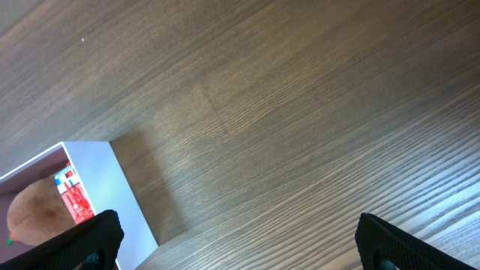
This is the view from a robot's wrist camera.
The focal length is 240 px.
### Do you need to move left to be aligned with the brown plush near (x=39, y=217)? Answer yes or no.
yes

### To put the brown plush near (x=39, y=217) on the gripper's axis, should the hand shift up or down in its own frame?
down

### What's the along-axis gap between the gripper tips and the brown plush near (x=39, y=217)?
around 17.6 cm

